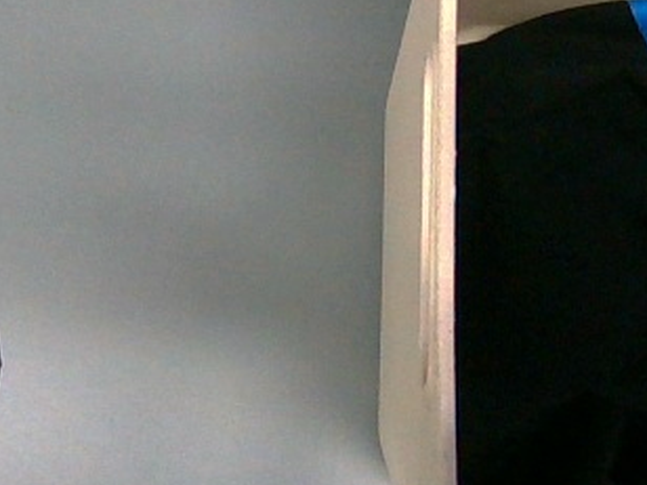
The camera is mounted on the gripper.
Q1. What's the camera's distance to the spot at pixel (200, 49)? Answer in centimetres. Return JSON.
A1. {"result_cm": 37.3}

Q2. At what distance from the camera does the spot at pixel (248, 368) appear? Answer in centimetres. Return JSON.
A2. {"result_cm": 35.4}

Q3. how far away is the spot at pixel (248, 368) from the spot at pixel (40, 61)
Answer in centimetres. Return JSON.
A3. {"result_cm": 16.7}

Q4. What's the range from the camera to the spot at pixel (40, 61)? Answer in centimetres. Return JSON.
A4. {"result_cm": 37.0}

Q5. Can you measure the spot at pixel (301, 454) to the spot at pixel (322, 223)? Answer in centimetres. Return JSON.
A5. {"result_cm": 9.6}

